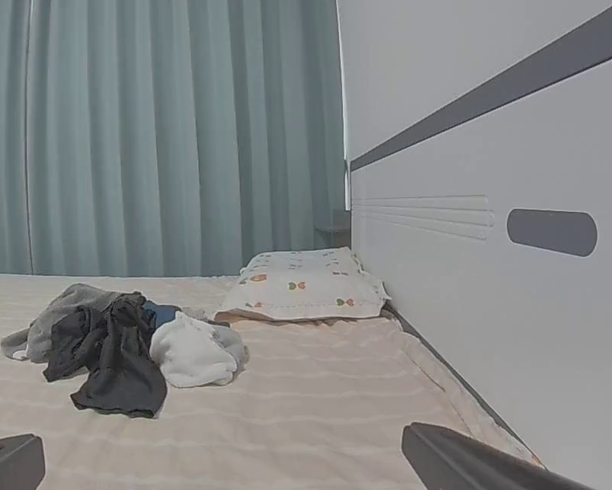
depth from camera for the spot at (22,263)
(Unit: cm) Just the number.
183.2
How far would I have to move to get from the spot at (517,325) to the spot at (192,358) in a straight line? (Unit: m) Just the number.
0.485
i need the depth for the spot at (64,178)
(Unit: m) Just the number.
1.806
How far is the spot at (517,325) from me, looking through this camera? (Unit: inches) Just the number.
17.8
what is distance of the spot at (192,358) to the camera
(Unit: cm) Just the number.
63.1
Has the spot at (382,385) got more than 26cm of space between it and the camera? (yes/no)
yes
